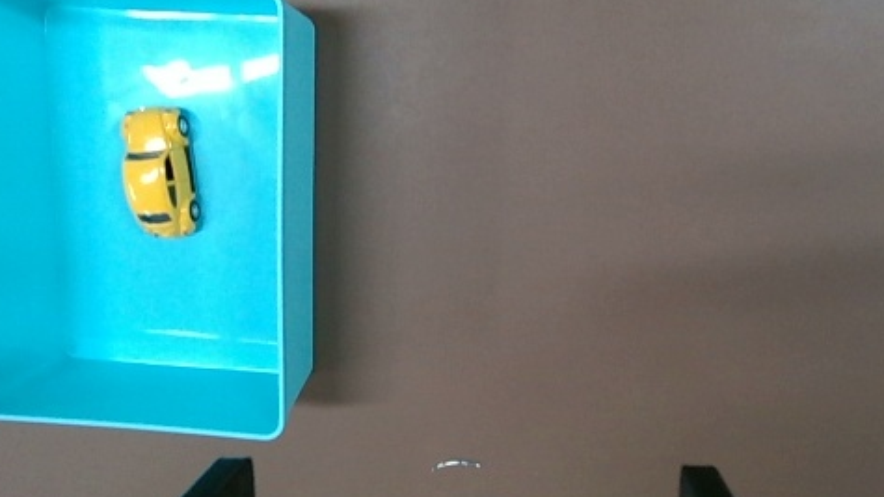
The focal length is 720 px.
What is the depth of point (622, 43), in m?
0.565
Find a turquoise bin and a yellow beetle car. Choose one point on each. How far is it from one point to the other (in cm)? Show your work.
Turquoise bin: at (95, 322), depth ≈ 62.2 cm
Yellow beetle car: at (159, 161), depth ≈ 55.8 cm
Offset across the image ≈ 16.0 cm
Depth offset = 62.2 − 55.8 = 6.4 cm
Distance = √(offset across the image² + depth offset²) = √(16.0² + 6.4²) = 17.2 cm
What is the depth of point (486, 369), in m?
0.618
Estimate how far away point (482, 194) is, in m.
0.590
